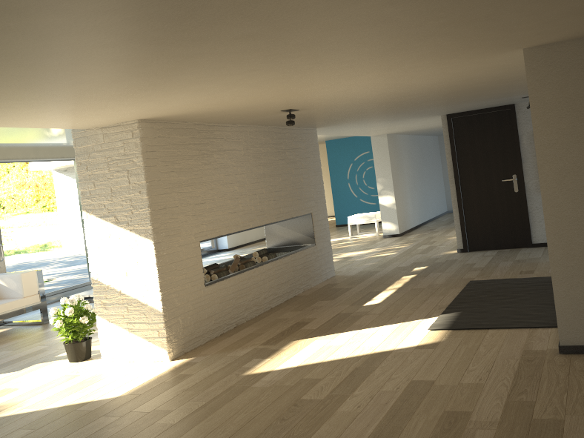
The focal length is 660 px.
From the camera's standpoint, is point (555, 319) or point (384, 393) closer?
point (384, 393)

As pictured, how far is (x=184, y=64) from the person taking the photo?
3229 mm

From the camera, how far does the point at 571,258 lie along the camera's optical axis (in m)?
4.11

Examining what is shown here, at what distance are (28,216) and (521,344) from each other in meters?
7.23

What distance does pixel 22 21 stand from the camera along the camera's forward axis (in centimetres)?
217

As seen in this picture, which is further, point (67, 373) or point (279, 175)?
point (279, 175)

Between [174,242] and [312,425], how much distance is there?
95.1 inches

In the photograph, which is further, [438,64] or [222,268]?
[222,268]

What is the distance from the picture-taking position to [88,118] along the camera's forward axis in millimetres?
4777

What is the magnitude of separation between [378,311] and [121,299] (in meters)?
2.32

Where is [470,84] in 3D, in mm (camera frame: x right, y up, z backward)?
(1592, 1192, -5772)

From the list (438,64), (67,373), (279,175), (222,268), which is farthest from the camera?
(279,175)

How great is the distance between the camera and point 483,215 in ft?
29.8

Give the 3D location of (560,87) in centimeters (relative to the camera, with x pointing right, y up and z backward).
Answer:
(167, 82, -402)

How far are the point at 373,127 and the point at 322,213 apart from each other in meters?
2.02

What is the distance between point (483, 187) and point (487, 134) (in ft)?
2.38

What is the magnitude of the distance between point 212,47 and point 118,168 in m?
2.67

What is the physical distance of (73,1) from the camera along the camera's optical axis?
2.03 m

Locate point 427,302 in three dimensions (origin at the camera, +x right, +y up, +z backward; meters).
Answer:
(1.29, -0.79, -6.29)

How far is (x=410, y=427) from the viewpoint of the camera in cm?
336

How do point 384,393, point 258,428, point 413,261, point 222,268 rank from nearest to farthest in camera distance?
point 258,428, point 384,393, point 222,268, point 413,261

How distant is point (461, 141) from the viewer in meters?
9.11

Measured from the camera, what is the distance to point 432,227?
523 inches
